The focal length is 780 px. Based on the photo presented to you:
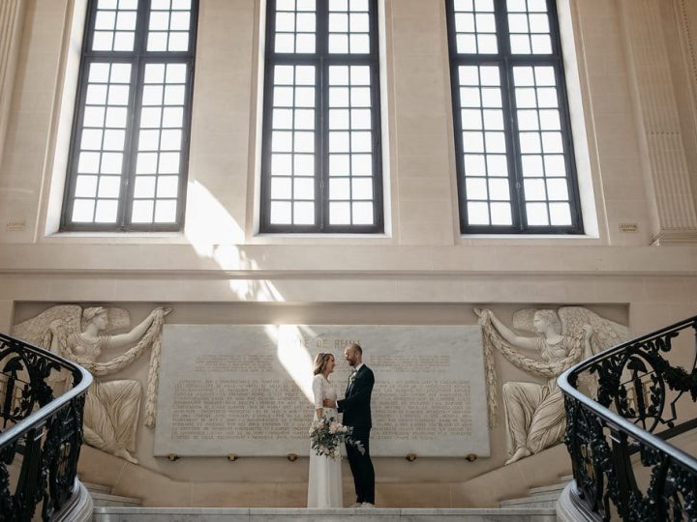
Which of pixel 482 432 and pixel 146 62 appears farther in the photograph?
pixel 146 62

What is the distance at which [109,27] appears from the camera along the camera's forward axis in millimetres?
12661

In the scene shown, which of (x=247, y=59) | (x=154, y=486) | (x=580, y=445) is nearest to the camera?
(x=580, y=445)

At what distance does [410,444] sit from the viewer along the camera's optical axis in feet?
32.6

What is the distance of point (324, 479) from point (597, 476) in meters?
3.41

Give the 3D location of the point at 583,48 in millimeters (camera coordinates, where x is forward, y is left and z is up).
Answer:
(12166, -3659, 3313)

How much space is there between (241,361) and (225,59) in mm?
4680

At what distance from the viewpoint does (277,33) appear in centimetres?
1277

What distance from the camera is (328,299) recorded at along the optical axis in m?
10.6

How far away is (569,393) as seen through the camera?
630 cm

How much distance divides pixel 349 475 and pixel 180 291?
3.35m

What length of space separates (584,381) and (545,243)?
6.88ft

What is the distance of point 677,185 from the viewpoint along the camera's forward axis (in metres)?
11.2

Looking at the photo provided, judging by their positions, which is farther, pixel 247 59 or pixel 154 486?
pixel 247 59

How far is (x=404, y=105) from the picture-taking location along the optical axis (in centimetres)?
1168

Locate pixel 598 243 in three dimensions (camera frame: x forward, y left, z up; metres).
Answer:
(11.12, -3.56, 0.26)

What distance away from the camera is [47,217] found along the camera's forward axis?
1106 cm

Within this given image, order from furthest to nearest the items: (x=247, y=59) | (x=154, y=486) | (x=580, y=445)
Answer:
1. (x=247, y=59)
2. (x=154, y=486)
3. (x=580, y=445)

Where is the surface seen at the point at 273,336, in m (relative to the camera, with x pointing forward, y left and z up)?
(10.38, 1.01, -1.02)

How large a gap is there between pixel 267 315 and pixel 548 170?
4906 millimetres

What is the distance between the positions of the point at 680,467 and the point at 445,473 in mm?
5684

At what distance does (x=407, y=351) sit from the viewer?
10380 millimetres

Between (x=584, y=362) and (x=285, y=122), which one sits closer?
(x=584, y=362)
